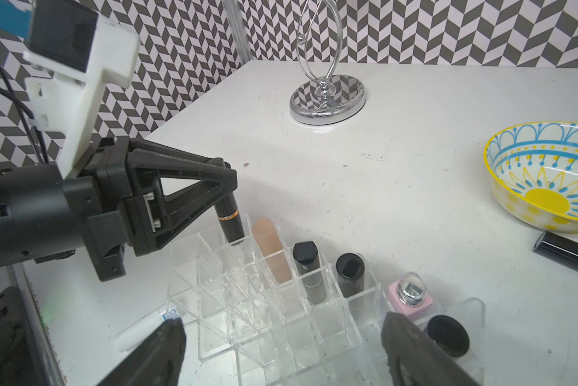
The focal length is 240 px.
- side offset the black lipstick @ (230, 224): 0.042 m to the left.
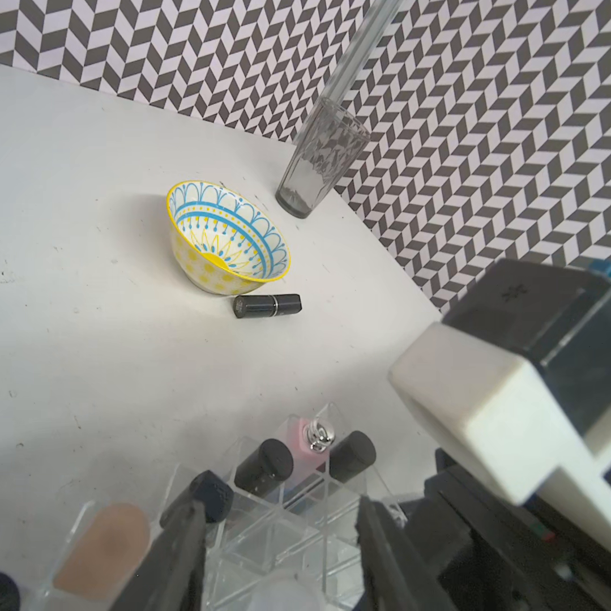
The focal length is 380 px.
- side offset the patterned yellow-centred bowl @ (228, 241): 0.039 m to the left.
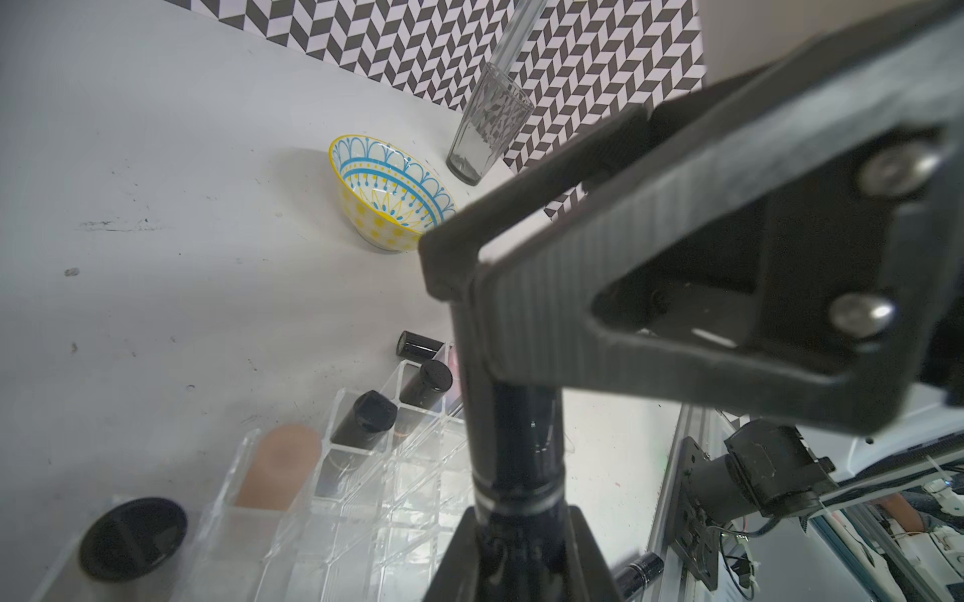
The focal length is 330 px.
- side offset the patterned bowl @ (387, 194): 0.132 m to the left.
